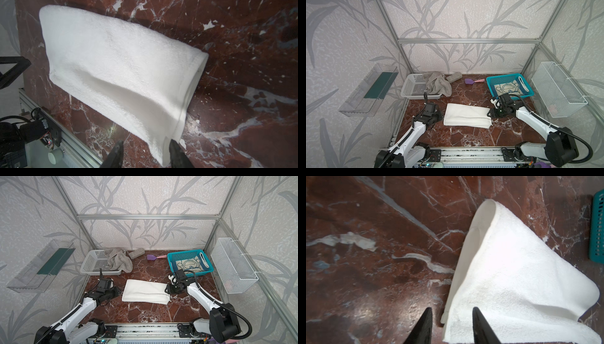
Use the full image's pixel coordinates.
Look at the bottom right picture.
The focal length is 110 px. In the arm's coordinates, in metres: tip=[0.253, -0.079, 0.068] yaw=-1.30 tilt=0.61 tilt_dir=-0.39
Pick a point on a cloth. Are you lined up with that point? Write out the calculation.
Cloth: at (517, 272)
Spot straight below the gripper: (433, 290)
Error right in the image ≈ 0.142 m
Error up in the image ≈ 0.017 m
Image right, in the arm's axes = (cos(yaw), sin(yaw)) = (cos(-1.30), sin(-1.30)) = (0.267, -0.964)
Image up, in the arm's axes = (-sin(yaw), cos(yaw)) = (0.964, 0.267)
Move = error right * image right + error up * image up = 0.142 * (0.267, -0.964) + 0.017 * (0.964, 0.267) = (0.054, -0.132) m
Goal = tip + move = (0.253, -0.079) + (0.054, -0.132) = (0.307, -0.211) m
Length of the move = sqrt(0.054^2 + (-0.132)^2) = 0.143 m
Lined up (within 0.02 m)? 0.143 >= 0.02, so no
